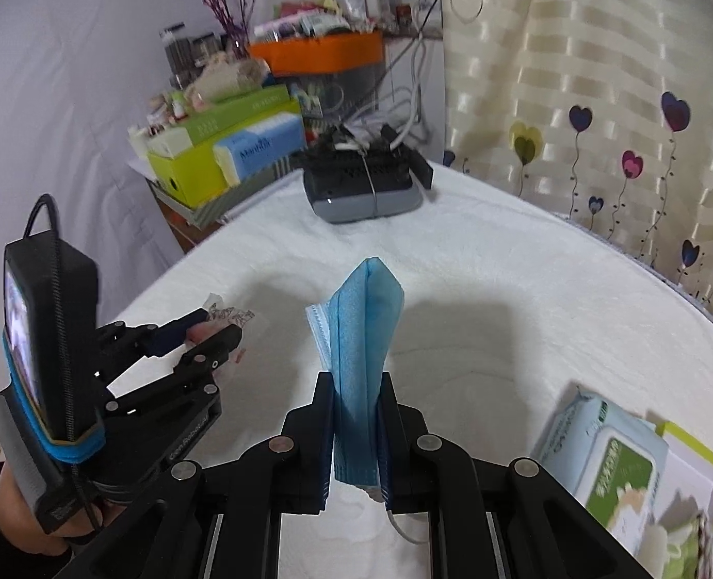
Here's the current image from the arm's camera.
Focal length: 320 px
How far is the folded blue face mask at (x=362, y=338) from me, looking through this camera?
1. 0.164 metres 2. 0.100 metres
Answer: 2.
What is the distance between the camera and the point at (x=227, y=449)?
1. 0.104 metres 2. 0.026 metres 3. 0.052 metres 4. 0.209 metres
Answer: 4.
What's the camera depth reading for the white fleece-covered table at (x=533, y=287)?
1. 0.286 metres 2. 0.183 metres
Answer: 1.
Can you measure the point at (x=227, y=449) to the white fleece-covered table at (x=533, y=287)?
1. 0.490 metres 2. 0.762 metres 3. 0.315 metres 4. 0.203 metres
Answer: 3.
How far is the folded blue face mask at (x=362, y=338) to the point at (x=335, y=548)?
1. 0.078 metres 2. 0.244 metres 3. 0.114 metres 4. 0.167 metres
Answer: 4.
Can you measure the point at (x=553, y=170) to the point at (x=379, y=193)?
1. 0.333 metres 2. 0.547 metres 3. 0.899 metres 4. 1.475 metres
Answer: 1.
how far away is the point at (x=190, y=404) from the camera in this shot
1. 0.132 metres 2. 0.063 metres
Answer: 1.
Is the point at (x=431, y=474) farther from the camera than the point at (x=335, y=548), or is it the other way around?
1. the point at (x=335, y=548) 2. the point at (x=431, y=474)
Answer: 1.
